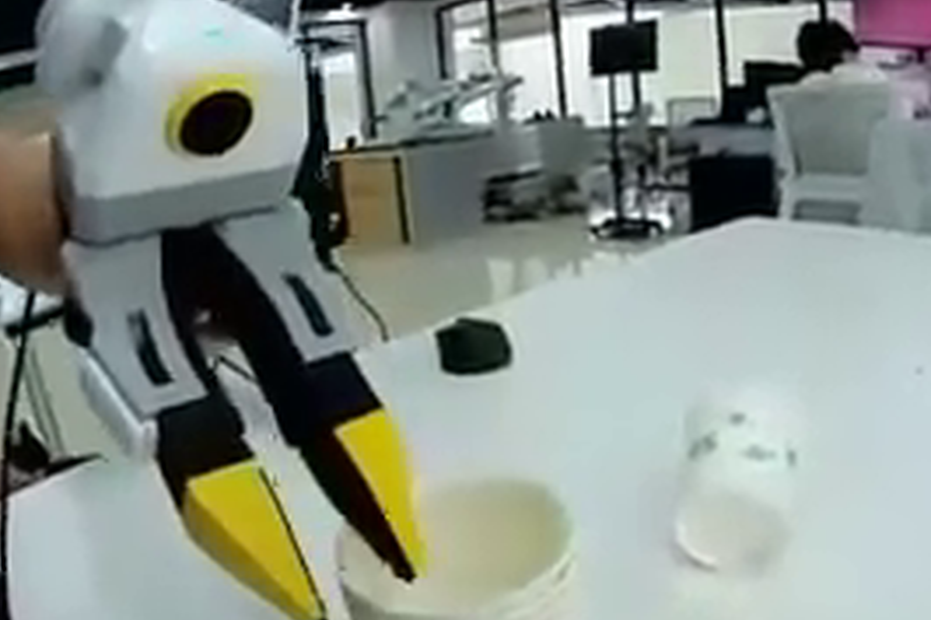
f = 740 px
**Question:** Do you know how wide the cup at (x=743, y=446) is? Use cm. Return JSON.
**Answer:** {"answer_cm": 5.6}

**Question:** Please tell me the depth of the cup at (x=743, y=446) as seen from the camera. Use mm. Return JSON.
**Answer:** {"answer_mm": 357}

